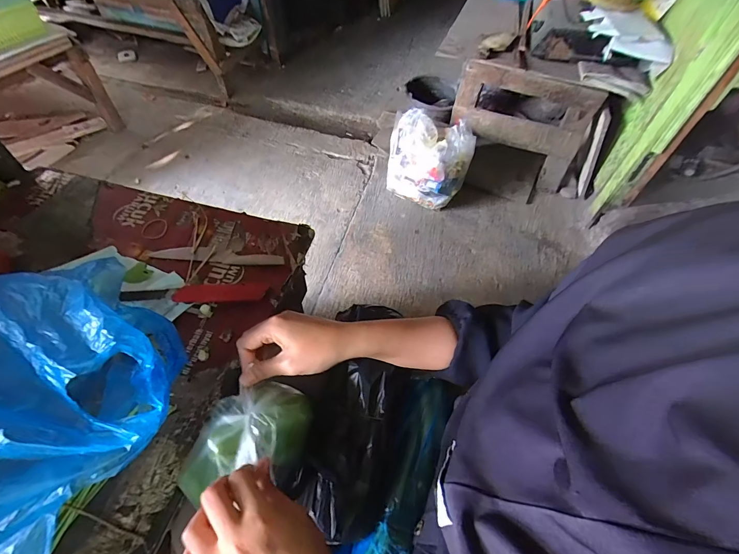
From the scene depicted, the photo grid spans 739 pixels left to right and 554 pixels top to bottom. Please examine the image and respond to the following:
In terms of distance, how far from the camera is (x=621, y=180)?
1275 mm

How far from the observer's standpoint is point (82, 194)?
64.1 centimetres

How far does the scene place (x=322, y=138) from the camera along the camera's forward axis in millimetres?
1819

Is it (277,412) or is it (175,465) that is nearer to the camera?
(277,412)

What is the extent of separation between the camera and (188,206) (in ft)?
2.13

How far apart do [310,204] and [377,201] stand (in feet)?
1.00

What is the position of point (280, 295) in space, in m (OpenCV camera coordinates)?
(-0.141, 0.029, 0.554)

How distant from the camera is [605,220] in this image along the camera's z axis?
137.8cm

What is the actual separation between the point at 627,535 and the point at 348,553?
1.019ft

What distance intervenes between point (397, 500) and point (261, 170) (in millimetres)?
1572

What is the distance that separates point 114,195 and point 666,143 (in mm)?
1516

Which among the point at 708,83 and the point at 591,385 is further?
the point at 708,83

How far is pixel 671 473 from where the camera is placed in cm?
15.5

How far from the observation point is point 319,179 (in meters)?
1.67

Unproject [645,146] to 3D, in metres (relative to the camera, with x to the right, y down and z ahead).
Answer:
(0.907, -0.431, 1.187)

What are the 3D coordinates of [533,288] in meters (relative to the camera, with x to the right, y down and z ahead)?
(0.616, 0.042, 1.344)

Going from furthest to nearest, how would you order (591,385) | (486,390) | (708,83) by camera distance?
(708,83)
(486,390)
(591,385)

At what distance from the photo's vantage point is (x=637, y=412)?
0.585 ft

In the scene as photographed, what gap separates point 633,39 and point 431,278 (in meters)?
0.96

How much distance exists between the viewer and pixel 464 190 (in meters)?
1.56

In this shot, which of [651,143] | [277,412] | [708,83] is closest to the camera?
[277,412]

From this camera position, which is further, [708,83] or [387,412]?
[708,83]

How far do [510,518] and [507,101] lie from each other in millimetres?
2133
